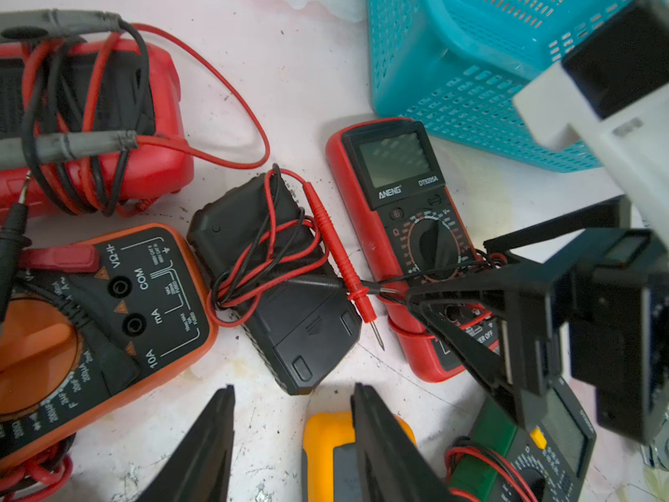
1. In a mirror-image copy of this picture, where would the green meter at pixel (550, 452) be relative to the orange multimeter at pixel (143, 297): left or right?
Left
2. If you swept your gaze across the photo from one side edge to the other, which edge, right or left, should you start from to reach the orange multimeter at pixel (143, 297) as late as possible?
Right
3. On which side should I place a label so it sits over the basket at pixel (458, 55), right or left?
Right
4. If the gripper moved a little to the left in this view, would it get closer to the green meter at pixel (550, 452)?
No
